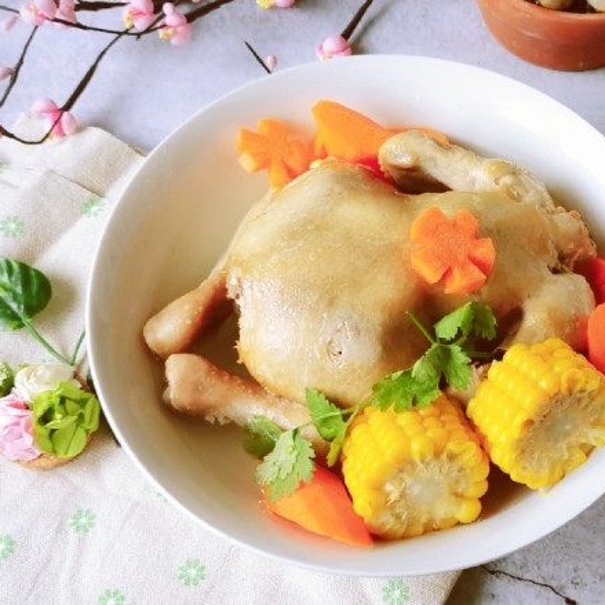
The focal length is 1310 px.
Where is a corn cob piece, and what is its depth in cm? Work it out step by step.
Location: (543, 412)
Edge pixels: (492, 460), (591, 365)
Span in the image = √((591 - 492)² + (460 - 365)²) = 137 px
Physical span ≈ 4.8 cm
Distance = focal length × physical span / span in the image = 1310 × 4.8 / 137 = 45.9 cm
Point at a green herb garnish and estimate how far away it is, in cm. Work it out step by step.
Location: (386, 396)
Edge pixels: (257, 473), (494, 321)
Span in the image = √((494 - 257)² + (473 - 321)²) = 282 px
Physical span ≈ 10.1 cm
Distance = focal length × physical span / span in the image = 1310 × 10.1 / 282 = 46.9 cm
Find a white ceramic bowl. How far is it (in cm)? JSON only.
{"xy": [219, 197], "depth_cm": 54.6}
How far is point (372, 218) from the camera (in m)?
0.493
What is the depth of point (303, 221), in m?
0.493
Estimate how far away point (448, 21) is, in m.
0.640
